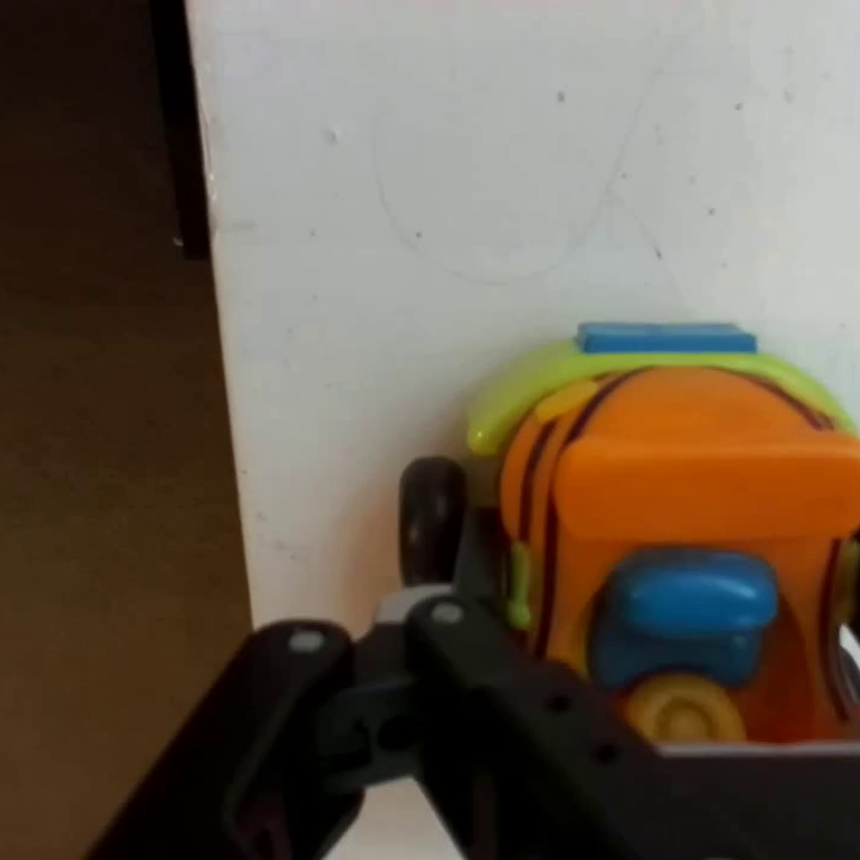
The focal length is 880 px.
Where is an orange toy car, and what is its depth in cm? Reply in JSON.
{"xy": [693, 485], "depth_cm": 13.0}
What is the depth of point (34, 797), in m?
1.043
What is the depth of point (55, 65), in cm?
77.2
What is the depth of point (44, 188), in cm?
80.4
